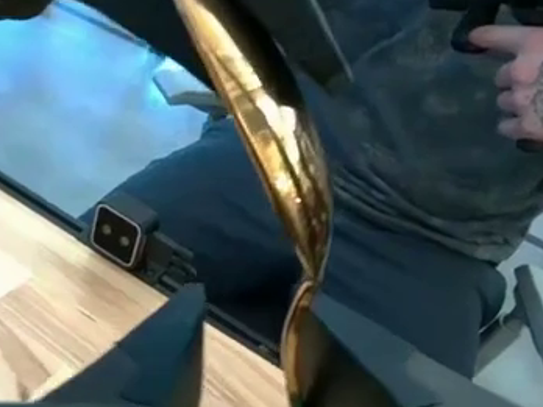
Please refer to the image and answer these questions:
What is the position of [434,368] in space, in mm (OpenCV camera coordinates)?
(22, 23, 72)

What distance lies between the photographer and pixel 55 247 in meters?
0.40

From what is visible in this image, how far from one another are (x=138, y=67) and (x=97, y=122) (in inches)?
25.94

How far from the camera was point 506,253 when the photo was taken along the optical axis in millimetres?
791

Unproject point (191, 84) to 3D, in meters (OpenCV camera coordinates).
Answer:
(-0.140, -0.204, 0.869)

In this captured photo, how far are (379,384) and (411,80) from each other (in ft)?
2.07

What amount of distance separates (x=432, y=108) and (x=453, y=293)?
24.1 cm

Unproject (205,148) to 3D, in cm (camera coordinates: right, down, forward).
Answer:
(-9.9, -8.0, 74.1)

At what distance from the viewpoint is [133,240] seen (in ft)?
1.27

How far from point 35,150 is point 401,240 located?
59.55 inches

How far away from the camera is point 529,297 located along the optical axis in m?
0.76

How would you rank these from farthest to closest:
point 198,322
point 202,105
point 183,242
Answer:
point 202,105 > point 183,242 > point 198,322

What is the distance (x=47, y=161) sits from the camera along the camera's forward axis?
1745 millimetres

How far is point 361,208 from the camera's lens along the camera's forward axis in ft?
2.31

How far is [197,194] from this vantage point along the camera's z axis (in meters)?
0.65

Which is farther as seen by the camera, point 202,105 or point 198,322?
point 202,105

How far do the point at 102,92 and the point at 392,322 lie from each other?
2008 mm

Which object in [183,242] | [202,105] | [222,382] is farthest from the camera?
[202,105]

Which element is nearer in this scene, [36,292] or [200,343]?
[200,343]

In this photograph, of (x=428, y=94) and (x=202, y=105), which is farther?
(x=202, y=105)

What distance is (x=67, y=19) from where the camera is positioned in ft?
9.42

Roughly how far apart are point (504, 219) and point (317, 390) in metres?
0.73

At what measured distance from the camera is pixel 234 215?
65.1 cm
